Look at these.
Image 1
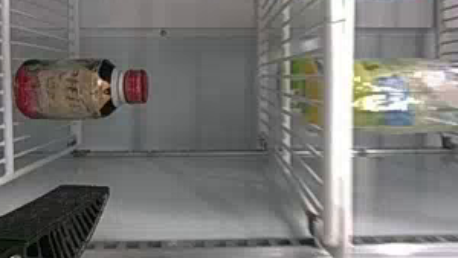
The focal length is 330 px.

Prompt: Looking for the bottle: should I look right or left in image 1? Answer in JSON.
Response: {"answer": "left"}

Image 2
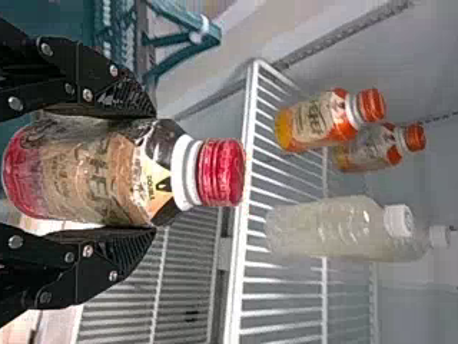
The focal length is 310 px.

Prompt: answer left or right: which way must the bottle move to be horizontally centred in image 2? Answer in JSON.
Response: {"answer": "left"}

